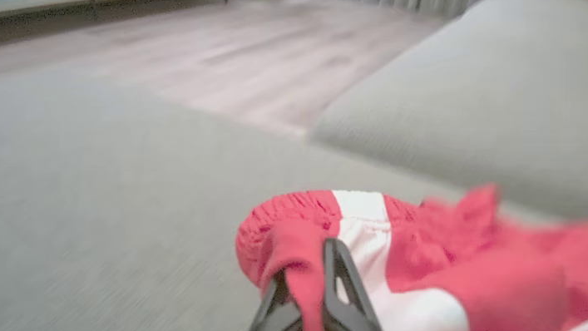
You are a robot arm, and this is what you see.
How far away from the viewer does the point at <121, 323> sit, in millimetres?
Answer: The depth is 211 mm.
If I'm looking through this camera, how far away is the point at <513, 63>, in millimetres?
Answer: Roughly 795 mm from the viewpoint.
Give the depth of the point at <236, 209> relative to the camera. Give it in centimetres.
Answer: About 30.8 cm from the camera.
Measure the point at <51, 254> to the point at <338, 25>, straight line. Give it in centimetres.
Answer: About 268.0 cm apart.
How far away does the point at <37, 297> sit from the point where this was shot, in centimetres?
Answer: The depth is 22.5 cm.
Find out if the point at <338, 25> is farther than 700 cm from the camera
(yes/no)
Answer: No
